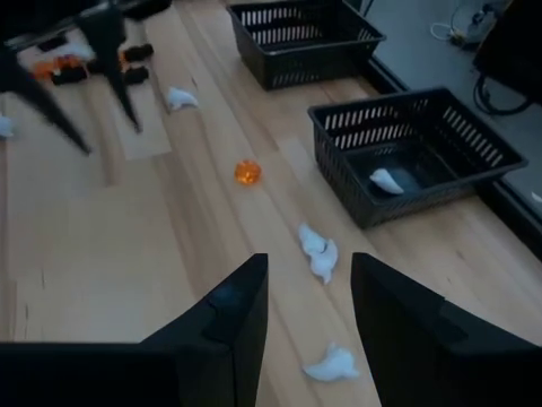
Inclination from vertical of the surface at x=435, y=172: 86°
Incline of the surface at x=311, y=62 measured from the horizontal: 83°
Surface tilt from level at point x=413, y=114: 81°
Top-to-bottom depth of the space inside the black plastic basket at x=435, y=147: 4.9 cm
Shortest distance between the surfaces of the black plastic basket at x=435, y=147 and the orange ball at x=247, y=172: 4.4 cm
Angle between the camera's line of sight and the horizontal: 50°
